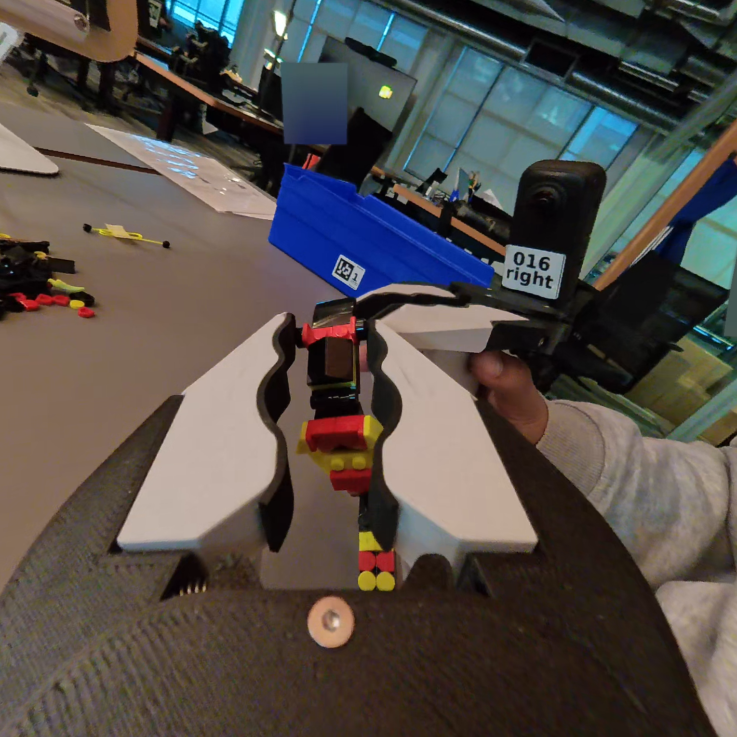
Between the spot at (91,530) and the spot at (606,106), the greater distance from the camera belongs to the spot at (606,106).
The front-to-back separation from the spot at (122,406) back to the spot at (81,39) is 0.116 meters.
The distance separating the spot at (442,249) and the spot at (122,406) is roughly 0.537 meters.
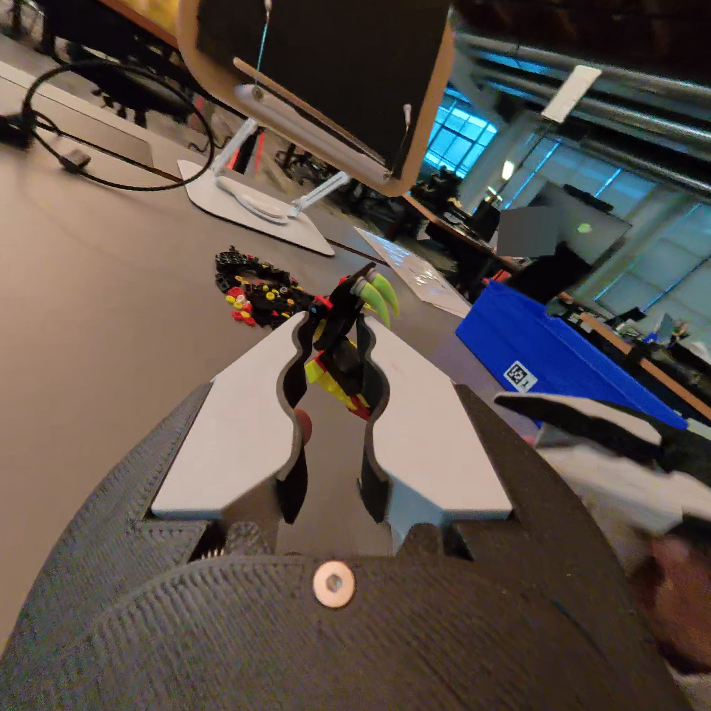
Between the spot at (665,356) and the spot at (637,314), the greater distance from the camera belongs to the spot at (637,314).
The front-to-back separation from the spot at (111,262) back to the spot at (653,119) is 3.943 meters.
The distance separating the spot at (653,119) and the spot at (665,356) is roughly 4.525 meters.
